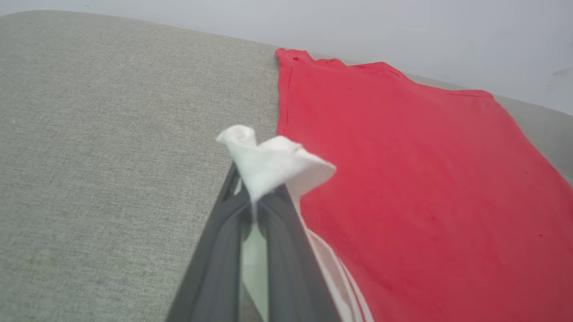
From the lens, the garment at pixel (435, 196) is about 0.253 meters away.
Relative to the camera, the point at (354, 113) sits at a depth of 0.309 meters.
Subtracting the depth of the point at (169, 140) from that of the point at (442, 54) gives 0.394 meters.
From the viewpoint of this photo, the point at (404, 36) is 0.578 meters away.
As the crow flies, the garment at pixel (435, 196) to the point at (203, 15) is 0.538 meters.
